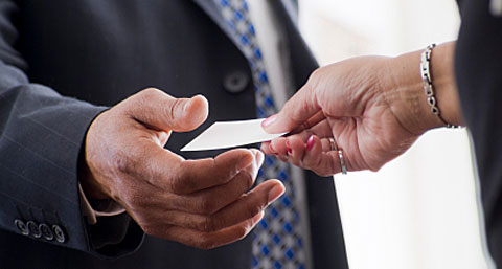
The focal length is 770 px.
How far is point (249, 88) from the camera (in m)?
0.689
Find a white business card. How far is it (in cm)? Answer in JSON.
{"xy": [230, 135], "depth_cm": 56.1}
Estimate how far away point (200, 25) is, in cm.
69.9
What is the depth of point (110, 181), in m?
0.549
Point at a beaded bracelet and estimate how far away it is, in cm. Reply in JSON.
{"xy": [429, 84], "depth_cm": 51.6}
